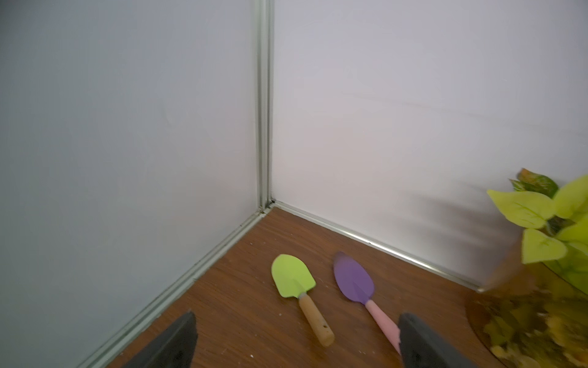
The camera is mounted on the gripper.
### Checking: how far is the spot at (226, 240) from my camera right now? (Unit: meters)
about 0.478 meters

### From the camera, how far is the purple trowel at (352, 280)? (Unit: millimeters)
about 402 millimeters

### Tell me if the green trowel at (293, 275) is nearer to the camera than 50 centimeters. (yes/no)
yes

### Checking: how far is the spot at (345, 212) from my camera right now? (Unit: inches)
about 20.9 inches

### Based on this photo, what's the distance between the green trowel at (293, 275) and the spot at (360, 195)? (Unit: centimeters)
about 23.4 centimeters

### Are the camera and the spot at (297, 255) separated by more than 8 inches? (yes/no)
yes

